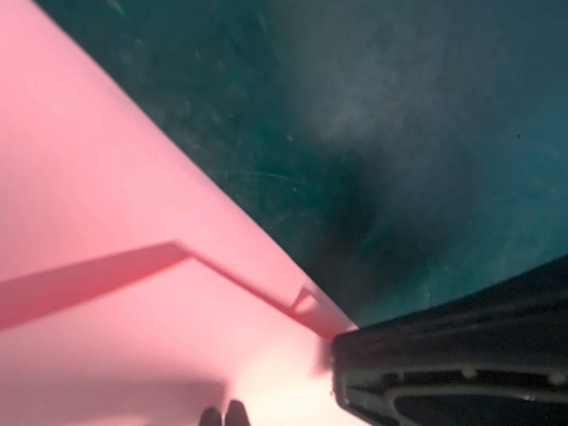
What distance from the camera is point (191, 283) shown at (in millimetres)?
92

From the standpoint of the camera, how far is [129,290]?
0.271 ft

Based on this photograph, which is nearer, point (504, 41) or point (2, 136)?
point (2, 136)

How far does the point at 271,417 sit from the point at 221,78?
9.5 cm

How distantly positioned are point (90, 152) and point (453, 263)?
145mm

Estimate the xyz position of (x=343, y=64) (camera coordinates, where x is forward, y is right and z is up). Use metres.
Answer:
(0.105, 0.015, 0.037)

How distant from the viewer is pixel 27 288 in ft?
0.226

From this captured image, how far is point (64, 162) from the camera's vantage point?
0.067m

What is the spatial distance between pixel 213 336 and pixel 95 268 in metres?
0.037

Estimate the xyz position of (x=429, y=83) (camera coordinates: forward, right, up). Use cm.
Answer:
(12.9, 4.5, 3.9)

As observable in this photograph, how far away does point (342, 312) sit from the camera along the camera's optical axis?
0.133 metres

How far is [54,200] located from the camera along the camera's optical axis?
0.222 ft

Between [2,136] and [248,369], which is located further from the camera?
[248,369]

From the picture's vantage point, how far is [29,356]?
0.238 ft

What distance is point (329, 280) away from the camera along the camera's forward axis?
12.4cm

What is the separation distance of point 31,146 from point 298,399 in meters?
0.105

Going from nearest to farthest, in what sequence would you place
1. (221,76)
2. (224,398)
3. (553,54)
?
(221,76) → (224,398) → (553,54)

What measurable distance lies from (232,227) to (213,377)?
0.126 ft

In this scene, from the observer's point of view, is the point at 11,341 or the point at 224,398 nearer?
the point at 11,341

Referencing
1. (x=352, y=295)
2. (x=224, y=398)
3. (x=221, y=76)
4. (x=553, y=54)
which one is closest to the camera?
(x=221, y=76)

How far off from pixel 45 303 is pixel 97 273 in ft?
0.036

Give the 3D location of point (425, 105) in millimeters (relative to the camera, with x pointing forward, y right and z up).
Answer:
(131, 44, 33)

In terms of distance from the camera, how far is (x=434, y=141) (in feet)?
0.456
